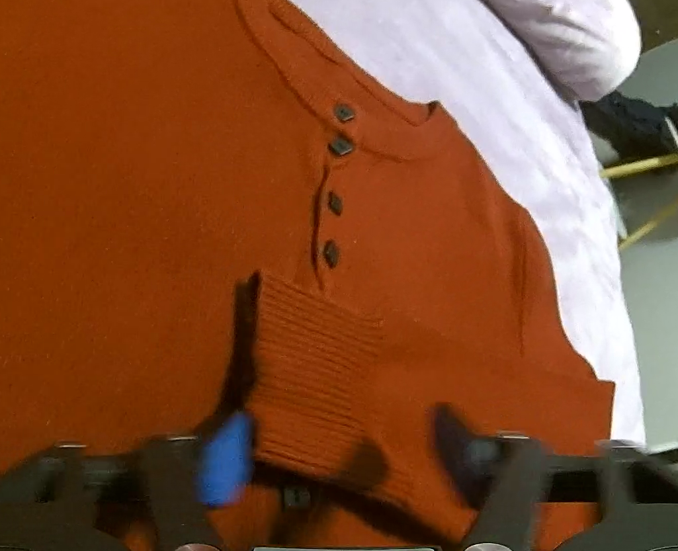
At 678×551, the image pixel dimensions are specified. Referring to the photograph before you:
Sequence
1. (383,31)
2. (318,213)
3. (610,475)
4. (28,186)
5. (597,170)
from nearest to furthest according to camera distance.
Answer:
(610,475) < (28,186) < (318,213) < (383,31) < (597,170)

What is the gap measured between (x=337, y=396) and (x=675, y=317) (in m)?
2.168

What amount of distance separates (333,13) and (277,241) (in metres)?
0.203

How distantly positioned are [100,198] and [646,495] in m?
0.164

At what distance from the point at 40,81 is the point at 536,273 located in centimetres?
31.6

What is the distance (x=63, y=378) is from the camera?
12.0 centimetres

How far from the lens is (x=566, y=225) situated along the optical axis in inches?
19.42

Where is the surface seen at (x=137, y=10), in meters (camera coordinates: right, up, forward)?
(-0.081, 0.108, 0.169)

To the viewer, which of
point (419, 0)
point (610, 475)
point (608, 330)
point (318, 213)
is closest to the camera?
point (610, 475)

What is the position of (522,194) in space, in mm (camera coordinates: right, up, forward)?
(167, 75, 428)

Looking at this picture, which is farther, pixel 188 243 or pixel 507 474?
pixel 188 243

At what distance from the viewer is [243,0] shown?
21.8 cm

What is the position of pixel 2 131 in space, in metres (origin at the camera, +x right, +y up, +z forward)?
(-0.104, 0.046, 0.123)

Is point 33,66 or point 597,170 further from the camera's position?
point 597,170

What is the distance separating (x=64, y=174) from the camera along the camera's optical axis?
5.37 inches

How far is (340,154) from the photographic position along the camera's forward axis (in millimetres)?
232

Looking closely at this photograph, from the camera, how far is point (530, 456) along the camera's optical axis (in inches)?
3.55

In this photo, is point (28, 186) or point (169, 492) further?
point (28, 186)

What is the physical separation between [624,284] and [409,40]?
2069 millimetres

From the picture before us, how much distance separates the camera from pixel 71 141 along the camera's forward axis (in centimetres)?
14.0

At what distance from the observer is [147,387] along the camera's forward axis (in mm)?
137

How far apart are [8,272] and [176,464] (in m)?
0.078

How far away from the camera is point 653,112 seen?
76.92 inches
